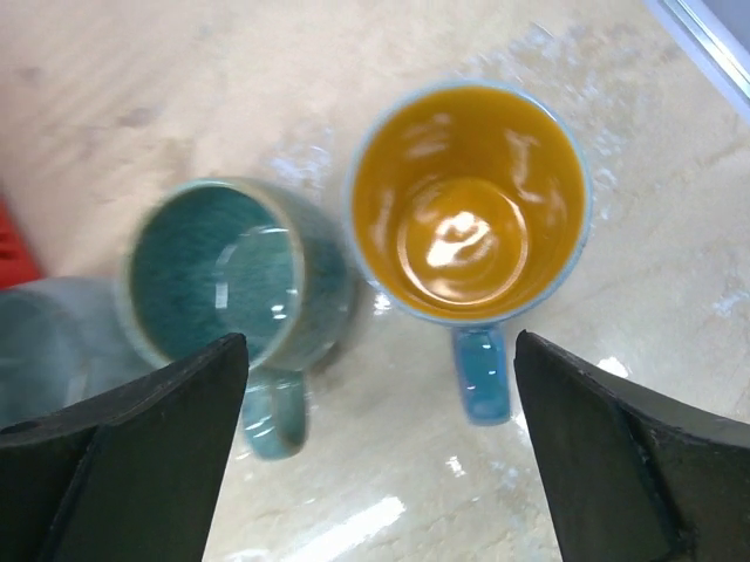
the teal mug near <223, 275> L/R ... left
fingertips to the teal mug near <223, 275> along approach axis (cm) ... 10.3
